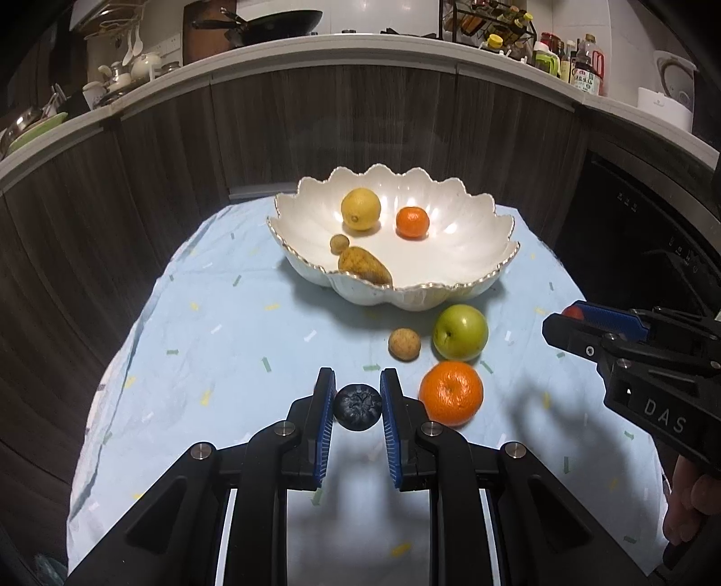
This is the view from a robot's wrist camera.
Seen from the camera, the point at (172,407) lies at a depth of 184 mm.
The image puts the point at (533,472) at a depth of 54 mm.
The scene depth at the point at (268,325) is 254 mm.
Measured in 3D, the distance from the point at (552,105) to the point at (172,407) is 919 mm.
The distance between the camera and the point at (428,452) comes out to 72 mm.
